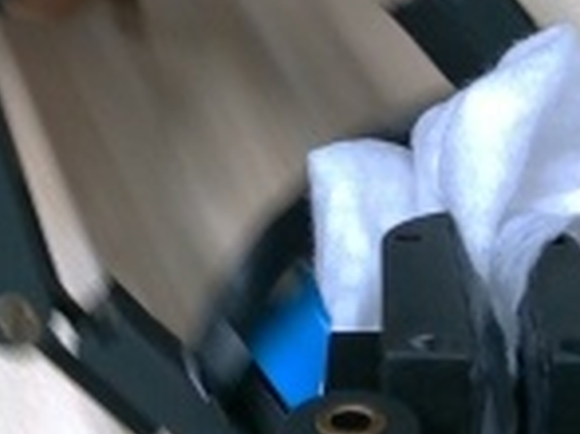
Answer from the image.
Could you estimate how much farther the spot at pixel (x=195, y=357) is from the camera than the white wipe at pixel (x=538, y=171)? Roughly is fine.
4 centimetres
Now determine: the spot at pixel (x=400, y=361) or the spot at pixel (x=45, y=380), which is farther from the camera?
The spot at pixel (x=45, y=380)
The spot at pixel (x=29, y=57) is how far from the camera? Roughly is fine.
21 centimetres
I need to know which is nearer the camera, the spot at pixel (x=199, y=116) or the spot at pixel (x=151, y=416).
The spot at pixel (x=151, y=416)
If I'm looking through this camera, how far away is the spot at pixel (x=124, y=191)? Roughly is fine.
18 centimetres
